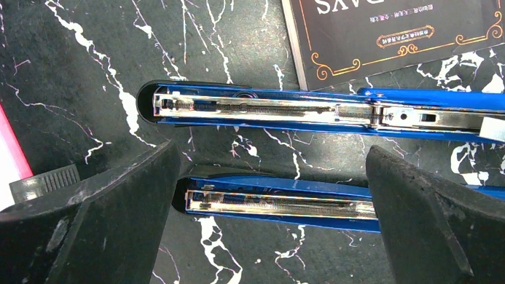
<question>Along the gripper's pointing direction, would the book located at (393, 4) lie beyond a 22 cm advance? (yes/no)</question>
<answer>no</answer>
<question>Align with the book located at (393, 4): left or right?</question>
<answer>right</answer>
